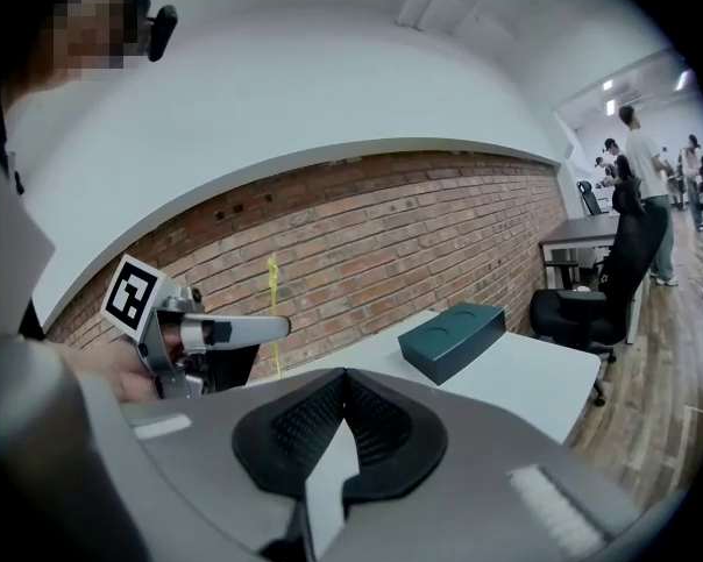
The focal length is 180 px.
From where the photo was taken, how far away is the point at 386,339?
59.7 cm

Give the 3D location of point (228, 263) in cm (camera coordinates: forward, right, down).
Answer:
(54.0, -43.2, -6.3)

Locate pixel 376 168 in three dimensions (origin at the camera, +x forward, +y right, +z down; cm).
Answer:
(65.5, 10.5, -46.8)

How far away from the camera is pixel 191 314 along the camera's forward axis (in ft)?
0.405

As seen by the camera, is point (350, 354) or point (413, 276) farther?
point (413, 276)

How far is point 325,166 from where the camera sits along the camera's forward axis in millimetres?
608

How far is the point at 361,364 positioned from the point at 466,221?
81.6cm

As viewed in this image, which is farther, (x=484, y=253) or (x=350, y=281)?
(x=484, y=253)

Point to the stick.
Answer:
(272, 304)

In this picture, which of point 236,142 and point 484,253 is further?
point 484,253

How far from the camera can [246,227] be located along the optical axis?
21.70 inches

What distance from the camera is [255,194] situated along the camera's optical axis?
1.817ft

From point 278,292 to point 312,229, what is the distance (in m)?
0.253

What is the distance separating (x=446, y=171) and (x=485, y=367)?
872mm

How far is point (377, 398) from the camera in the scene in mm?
74

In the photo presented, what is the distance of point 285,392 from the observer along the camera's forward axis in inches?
2.85

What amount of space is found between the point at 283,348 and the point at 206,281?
37.4cm

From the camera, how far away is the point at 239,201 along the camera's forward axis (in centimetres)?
54.1
